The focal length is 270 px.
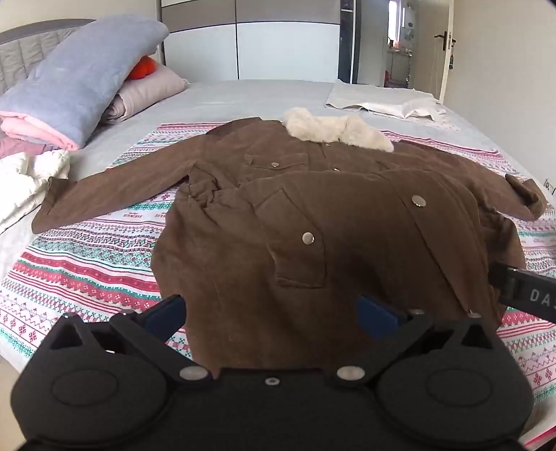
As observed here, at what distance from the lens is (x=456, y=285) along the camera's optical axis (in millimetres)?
178

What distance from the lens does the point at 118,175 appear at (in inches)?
18.36

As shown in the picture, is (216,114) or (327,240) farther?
(216,114)

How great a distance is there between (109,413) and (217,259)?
22.4 centimetres

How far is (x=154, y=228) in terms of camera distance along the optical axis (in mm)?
354

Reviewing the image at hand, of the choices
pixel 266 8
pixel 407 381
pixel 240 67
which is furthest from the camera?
pixel 240 67

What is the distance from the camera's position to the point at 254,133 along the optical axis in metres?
0.553

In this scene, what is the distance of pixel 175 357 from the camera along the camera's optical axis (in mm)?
62

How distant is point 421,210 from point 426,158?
1.313 ft

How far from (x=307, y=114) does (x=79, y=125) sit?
0.722m

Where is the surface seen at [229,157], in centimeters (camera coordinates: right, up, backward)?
(-9.1, 12.7, -48.3)

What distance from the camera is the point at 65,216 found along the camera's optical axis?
1.230 feet

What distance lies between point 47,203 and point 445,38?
2.536 metres

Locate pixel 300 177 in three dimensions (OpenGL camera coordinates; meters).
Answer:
(0.026, 0.055, -0.298)

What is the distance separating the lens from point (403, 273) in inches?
7.86

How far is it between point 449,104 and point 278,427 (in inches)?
95.48

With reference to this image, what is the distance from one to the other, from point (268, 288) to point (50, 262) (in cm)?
34.9

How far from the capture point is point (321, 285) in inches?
9.73

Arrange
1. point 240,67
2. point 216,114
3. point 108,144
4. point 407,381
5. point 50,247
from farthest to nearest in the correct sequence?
point 240,67
point 216,114
point 108,144
point 50,247
point 407,381

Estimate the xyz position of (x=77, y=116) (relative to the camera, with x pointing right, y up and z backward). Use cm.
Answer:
(-65.3, 36.8, -63.9)

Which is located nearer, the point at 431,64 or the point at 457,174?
the point at 457,174

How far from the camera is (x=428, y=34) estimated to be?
1648 mm

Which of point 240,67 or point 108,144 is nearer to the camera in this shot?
point 108,144
